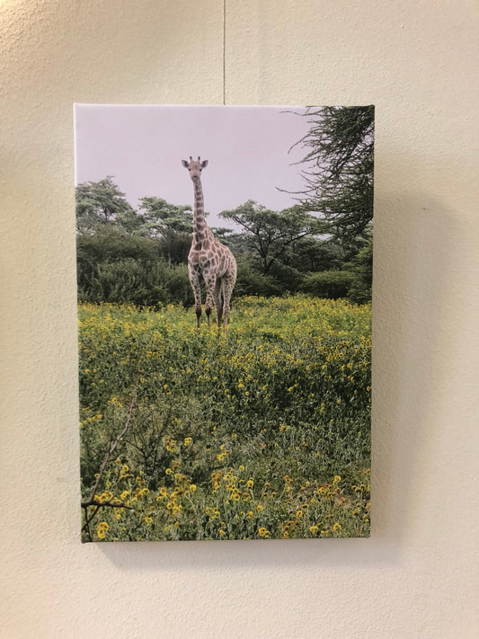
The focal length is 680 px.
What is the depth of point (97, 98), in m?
0.935
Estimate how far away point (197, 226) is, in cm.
90.5
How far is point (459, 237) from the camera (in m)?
0.967
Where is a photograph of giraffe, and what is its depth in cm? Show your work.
Pixel: (226, 320)
Edges: (222, 108), (226, 539)
Size in the image = √((226 - 222)² + (539 - 108)²) = 431 px
Physical size ≈ 58.0 cm
Distance from the camera = focal length · physical size / size in the image = 680 · 58.0 / 431 = 91.5 cm
